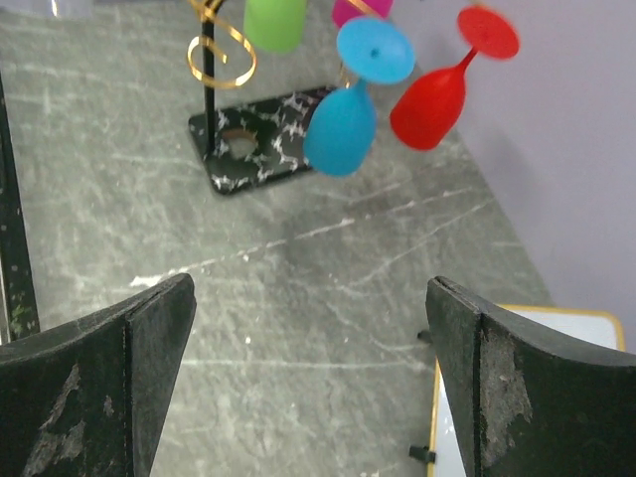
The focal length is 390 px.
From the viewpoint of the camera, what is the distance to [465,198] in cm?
67.3

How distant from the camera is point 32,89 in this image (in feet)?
1.868

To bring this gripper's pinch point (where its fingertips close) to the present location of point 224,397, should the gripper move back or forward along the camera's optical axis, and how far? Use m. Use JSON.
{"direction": "forward", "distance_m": 0.318}

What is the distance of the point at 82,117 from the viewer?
0.570m

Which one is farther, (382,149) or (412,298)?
(382,149)

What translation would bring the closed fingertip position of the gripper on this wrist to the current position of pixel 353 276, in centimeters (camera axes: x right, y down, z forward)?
(4.3, 4.3, 41.9)

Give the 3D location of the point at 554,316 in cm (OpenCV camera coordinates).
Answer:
(29.1, 10.3, 49.3)

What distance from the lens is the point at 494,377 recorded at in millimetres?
94

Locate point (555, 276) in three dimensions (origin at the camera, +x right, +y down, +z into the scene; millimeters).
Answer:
(369, 66, 623)

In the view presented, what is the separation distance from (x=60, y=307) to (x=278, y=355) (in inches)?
10.64

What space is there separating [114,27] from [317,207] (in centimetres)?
46.1

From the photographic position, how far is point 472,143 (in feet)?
2.327

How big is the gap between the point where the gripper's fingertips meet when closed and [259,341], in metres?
0.382

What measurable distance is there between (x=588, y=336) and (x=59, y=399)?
0.551 metres

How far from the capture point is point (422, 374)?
1.754ft

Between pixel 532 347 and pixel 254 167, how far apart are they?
53.7cm

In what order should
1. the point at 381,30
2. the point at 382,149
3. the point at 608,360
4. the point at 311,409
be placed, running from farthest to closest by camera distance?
the point at 382,149, the point at 311,409, the point at 381,30, the point at 608,360

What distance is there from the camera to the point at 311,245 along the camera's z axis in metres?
0.573

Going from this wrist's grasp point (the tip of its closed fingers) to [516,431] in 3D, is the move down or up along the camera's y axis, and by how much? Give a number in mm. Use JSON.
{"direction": "down", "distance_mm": 25}

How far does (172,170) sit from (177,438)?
1.165 feet

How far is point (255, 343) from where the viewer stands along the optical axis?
501mm

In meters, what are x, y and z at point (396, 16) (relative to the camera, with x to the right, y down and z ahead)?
(0.147, -0.457, 0.809)

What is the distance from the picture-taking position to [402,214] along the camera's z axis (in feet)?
2.069

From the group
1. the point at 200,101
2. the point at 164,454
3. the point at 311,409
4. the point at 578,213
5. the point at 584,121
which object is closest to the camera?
the point at 164,454

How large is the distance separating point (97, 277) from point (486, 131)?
0.639 meters

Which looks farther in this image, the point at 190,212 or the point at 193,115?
the point at 193,115

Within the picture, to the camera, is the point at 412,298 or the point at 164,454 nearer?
the point at 164,454
